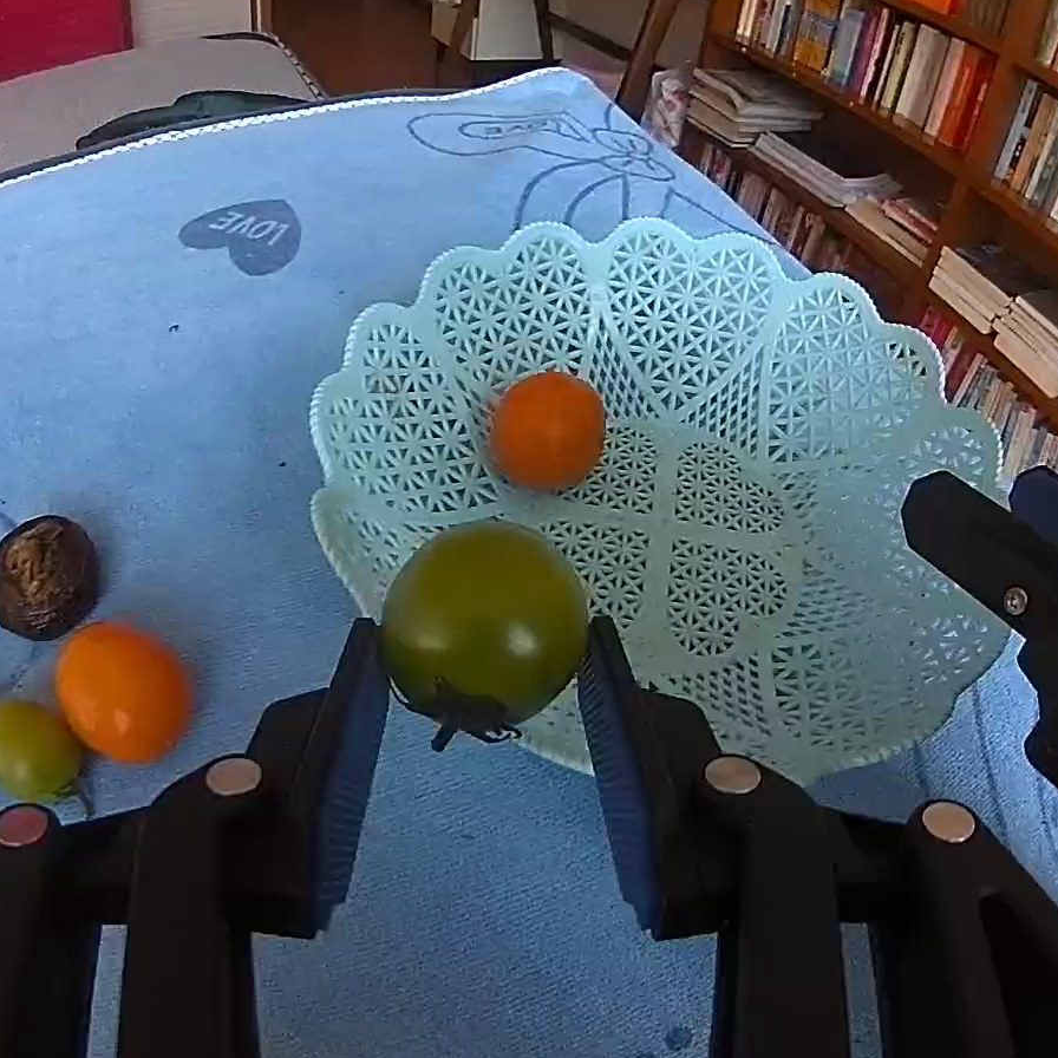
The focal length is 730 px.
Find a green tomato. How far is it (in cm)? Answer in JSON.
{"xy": [485, 619], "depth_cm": 10.5}
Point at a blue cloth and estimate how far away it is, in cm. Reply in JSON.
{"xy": [78, 383], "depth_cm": 26.9}
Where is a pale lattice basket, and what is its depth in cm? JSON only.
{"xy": [798, 394], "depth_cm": 25.8}
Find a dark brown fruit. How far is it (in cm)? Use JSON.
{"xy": [43, 578], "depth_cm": 18.8}
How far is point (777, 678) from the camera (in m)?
0.197
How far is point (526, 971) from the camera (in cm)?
15.1
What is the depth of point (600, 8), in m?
2.254
